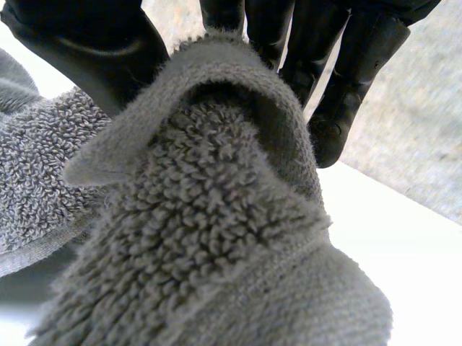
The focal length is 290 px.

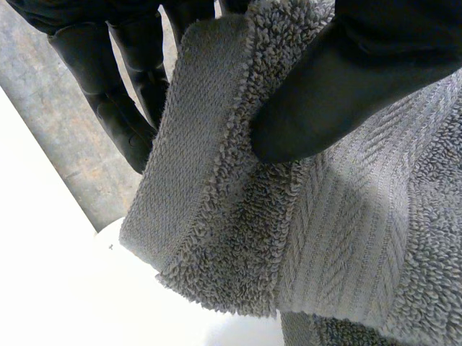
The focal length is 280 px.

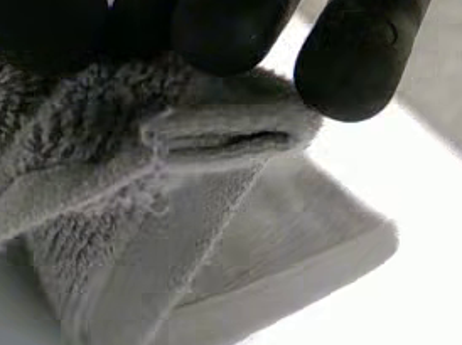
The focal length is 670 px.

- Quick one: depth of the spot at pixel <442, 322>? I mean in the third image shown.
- 41.7 cm, roughly.
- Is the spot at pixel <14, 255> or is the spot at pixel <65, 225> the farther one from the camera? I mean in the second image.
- The spot at pixel <65, 225> is further away.
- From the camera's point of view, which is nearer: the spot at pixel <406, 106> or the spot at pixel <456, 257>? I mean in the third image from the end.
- I'd say the spot at pixel <456, 257>.
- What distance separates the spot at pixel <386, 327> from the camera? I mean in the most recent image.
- I'd estimate 38.4 cm.
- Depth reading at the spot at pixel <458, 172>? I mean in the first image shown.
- The spot at pixel <458, 172> sits about 54.0 cm away.
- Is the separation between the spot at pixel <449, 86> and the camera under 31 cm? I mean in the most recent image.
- No.
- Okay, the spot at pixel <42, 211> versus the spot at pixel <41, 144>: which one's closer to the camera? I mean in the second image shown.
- Looks like the spot at pixel <42, 211>.
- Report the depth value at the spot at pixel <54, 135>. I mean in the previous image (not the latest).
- It's roughly 59.4 cm from the lens.
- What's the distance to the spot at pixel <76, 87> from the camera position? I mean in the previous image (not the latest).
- Depth: 57.8 cm.
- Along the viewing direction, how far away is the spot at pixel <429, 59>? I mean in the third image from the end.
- I'd say 52.1 cm.
